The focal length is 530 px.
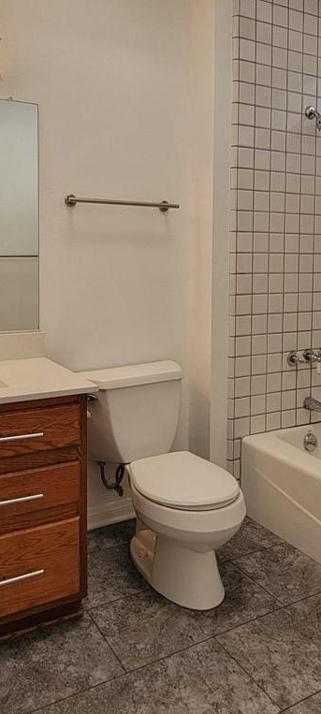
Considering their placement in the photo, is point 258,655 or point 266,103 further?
point 266,103

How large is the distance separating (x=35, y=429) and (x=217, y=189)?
132 cm

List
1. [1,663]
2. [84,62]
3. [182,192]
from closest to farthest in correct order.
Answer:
[1,663], [84,62], [182,192]

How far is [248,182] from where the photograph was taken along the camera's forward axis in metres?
2.36

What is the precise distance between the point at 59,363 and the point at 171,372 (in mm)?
467

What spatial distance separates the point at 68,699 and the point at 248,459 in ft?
4.21

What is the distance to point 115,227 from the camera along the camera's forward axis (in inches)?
88.4

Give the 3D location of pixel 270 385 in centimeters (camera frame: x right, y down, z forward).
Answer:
(52, 12, 265)

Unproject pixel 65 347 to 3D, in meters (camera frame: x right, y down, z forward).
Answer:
(-0.40, -0.05, 2.21)

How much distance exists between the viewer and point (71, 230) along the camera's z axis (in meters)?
2.14

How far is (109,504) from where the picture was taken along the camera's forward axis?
2.48m

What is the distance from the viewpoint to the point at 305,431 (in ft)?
9.01

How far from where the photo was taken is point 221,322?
2.43m

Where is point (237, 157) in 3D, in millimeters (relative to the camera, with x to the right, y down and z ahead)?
(342, -893, 2312)

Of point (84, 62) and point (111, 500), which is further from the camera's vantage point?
point (111, 500)

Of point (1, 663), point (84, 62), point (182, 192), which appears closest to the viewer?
point (1, 663)

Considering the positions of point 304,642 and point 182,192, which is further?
point 182,192

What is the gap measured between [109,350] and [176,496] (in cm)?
74

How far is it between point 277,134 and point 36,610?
213 cm

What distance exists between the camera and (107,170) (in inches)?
85.7

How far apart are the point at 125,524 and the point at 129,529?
0.14 ft

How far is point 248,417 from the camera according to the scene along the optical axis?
2.60 metres

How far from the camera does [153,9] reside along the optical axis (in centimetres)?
216
